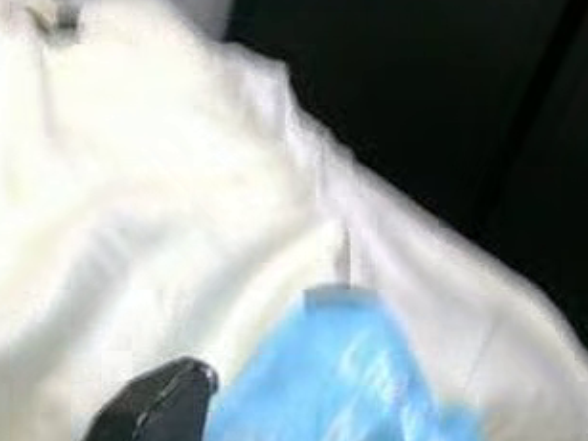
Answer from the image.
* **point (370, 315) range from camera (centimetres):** 21.3
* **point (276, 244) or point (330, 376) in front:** point (330, 376)
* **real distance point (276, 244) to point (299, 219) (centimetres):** 1.1
